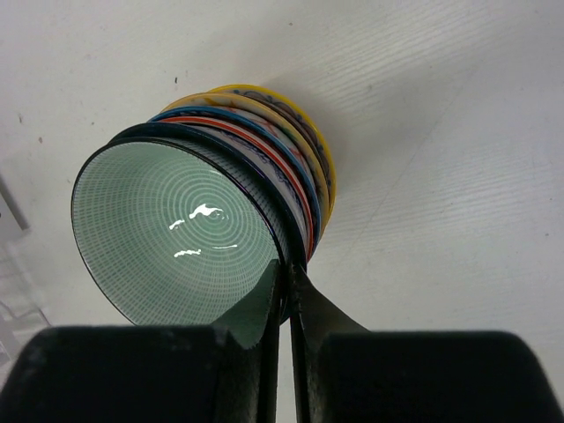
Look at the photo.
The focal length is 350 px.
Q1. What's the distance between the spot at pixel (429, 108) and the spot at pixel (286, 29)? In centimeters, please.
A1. roughly 11.2 cm

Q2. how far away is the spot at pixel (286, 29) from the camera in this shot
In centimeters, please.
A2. roughly 23.8 cm

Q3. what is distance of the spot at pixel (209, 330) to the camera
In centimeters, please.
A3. roughly 3.5 cm

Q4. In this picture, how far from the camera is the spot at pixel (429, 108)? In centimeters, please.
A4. roughly 23.1 cm

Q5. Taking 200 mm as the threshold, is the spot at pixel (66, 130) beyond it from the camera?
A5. yep

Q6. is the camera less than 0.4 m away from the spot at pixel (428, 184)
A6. yep

